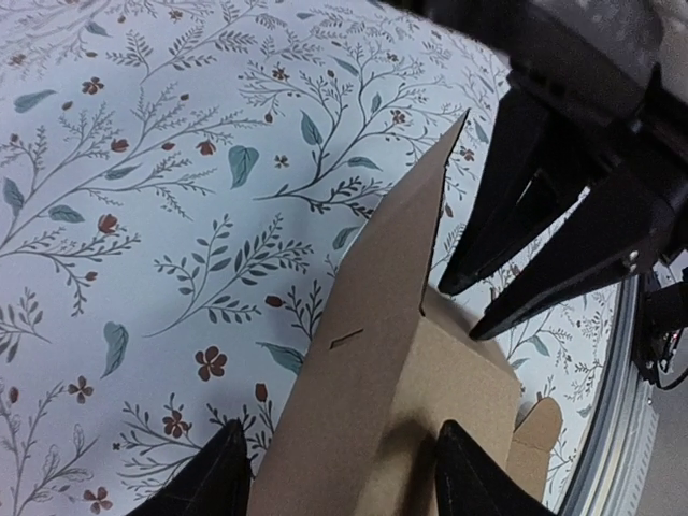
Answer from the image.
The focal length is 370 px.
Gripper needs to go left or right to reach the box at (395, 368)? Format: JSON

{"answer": "right"}

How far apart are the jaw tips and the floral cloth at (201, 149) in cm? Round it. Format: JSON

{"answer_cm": 19}

